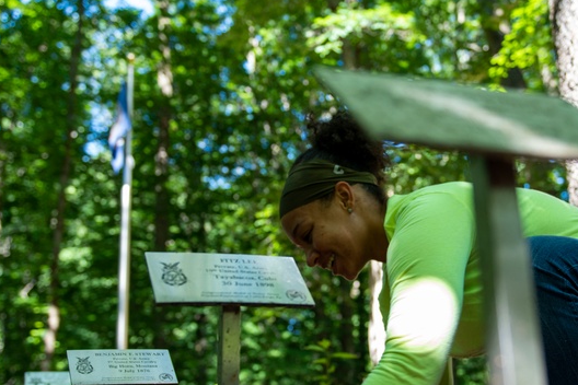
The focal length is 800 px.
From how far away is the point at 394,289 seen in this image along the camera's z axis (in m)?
1.67

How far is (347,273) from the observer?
226 cm

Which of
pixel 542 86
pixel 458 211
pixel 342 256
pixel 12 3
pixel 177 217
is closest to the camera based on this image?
pixel 458 211

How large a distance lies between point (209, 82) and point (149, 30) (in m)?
1.63

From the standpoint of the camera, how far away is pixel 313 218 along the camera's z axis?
2210 millimetres

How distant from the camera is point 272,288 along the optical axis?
7.20ft

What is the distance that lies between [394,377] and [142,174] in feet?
54.2

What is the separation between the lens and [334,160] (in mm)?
2272

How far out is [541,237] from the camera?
1.89m

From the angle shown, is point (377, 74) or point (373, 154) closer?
point (377, 74)

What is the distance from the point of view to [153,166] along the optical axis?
18.0 m

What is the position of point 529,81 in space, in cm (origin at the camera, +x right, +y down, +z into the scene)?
(352, -163, 1147)

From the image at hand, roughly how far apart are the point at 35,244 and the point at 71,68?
624 cm

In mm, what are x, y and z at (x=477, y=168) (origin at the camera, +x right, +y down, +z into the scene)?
(241, -30, 1000)

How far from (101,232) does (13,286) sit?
462 cm

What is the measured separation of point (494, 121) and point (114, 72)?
64.0 feet

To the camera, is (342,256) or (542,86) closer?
(342,256)

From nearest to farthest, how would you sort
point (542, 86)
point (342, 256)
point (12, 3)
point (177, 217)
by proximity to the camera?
point (342, 256)
point (542, 86)
point (12, 3)
point (177, 217)

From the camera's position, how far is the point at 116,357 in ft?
9.26

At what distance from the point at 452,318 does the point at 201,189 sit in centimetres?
1686

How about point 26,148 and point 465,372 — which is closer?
point 26,148

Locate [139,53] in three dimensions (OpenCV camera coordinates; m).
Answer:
(-3.16, -2.97, 17.28)

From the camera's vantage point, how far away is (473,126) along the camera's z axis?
3.26ft
